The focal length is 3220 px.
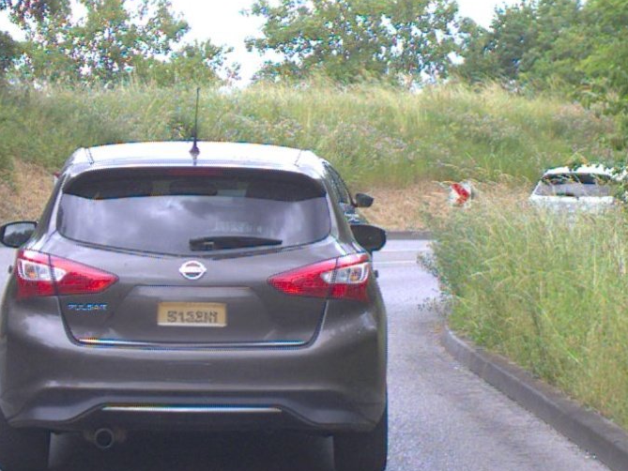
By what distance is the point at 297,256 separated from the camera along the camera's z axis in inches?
541

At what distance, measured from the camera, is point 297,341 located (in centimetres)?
1365

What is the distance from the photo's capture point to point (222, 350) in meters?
13.6

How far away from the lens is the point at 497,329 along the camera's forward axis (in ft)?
77.4

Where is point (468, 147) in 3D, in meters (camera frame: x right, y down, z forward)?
(3.28, -1.85, 68.43)

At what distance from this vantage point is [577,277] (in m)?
20.7

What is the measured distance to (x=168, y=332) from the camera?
13.6 metres

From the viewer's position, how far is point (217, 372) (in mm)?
13545

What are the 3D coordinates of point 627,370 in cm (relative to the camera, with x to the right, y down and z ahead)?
(166, 71, 1716)

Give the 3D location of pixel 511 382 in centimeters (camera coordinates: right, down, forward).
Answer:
(127, 94, 2080)

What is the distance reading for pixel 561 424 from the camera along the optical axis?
17.8m

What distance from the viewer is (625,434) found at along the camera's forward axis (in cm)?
1593
